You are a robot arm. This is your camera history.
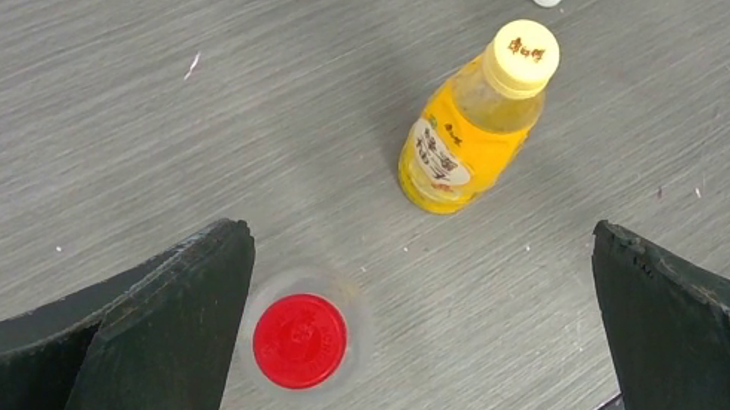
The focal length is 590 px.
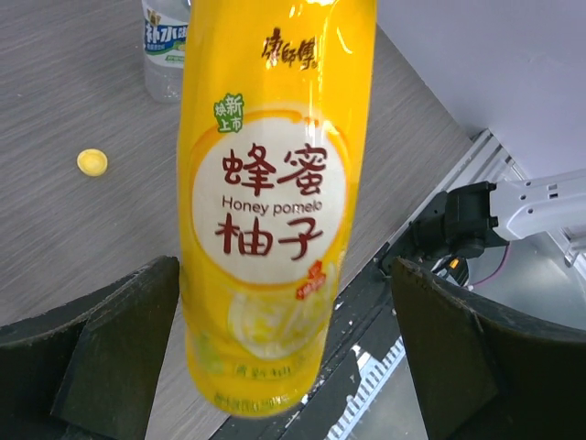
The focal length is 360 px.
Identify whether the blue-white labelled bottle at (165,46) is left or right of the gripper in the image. left
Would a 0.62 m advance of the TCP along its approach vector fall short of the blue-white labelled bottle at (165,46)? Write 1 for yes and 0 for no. 0
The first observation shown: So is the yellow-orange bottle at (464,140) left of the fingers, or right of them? right
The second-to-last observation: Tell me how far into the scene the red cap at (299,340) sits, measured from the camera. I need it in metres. 0.350
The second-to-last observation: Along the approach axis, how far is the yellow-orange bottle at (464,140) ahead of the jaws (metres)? 0.121
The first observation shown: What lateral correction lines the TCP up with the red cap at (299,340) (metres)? left 0.078
